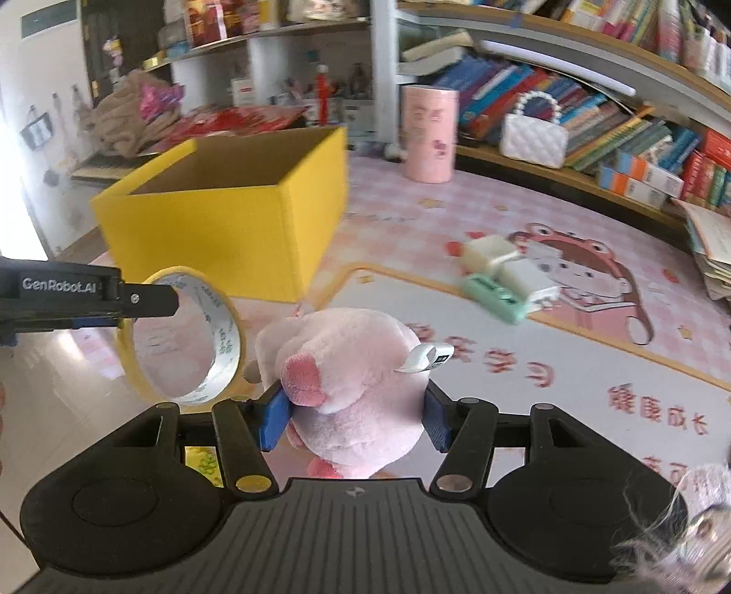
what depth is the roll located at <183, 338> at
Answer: 29.4 cm.
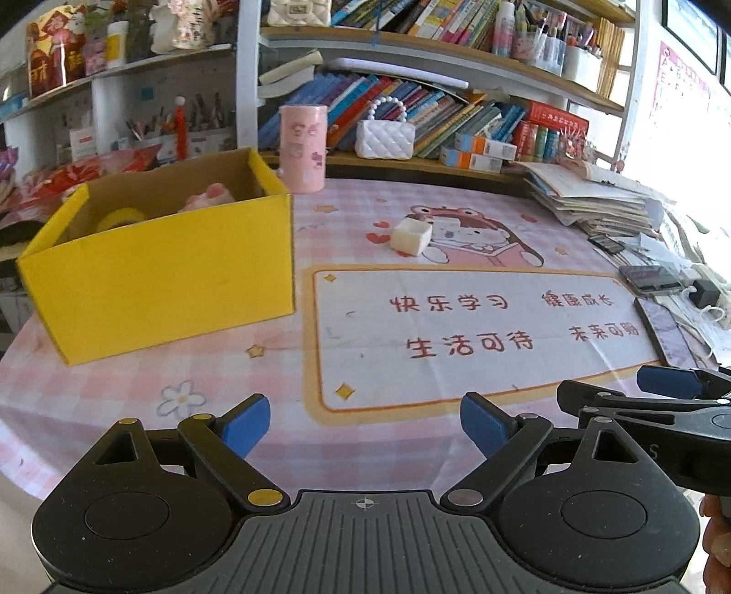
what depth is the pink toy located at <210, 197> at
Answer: 35.1 cm.
